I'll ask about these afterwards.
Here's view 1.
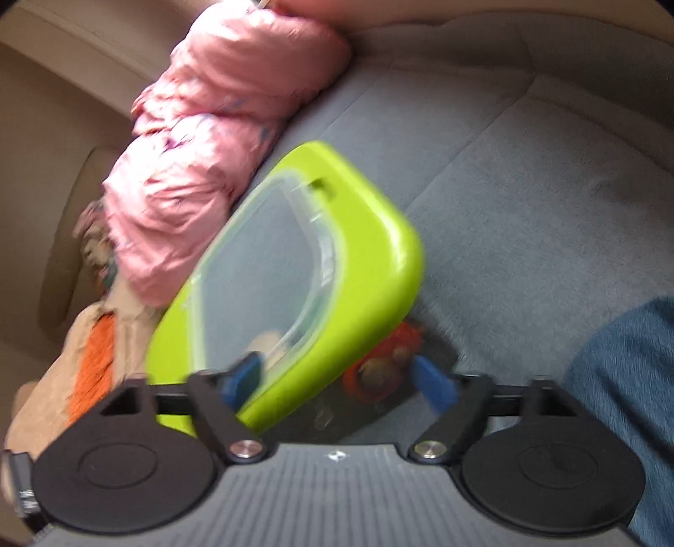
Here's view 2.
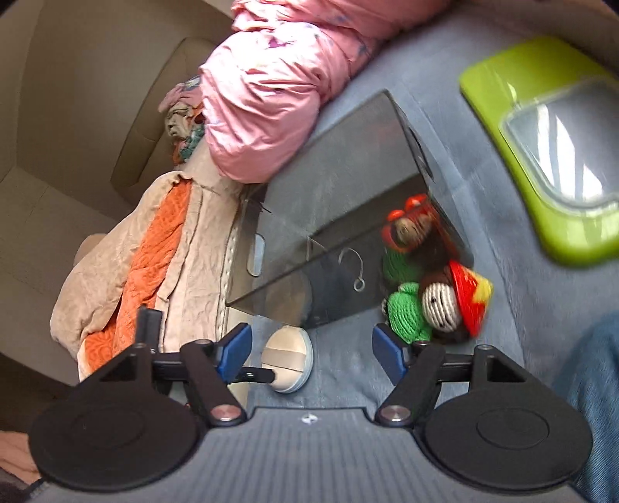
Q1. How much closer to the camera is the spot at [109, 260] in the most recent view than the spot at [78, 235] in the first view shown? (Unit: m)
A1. 0.571 meters

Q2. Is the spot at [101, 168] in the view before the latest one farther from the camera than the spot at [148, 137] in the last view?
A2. No

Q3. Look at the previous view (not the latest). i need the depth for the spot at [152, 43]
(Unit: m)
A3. Roughly 0.993 meters

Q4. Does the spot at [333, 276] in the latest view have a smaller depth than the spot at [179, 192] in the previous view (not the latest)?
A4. Yes

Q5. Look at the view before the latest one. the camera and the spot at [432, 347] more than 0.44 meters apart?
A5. No

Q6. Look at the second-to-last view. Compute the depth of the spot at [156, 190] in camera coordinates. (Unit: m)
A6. Roughly 0.591 meters

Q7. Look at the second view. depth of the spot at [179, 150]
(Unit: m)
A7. Roughly 1.755 meters

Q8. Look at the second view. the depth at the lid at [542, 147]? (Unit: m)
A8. Roughly 0.225 meters

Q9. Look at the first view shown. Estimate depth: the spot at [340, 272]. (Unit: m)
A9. Roughly 0.183 meters

